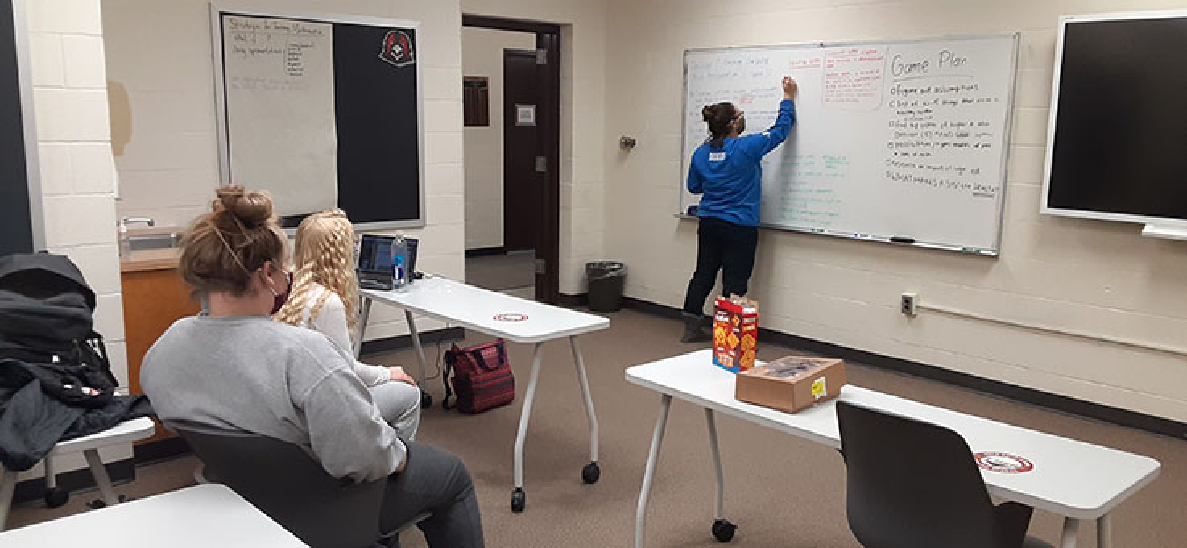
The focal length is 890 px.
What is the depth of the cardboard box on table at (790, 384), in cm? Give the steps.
Endpoints: (735, 382), (846, 382)
Physical size: about 29.1 cm
Size in pixels = 846 - 735 = 111 px
Depth = focal length * physical size / size in pixels = 890 * 29.1 / 111 = 233.3 cm
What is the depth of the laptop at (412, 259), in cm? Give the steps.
Endpoints: (410, 237), (411, 281)
Physical size: about 20.3 cm
Size in pixels = sqrt((411 - 410)^2 + (281 - 237)^2) = 44 px
Depth = focal length * physical size / size in pixels = 890 * 20.3 / 44 = 410.6 cm
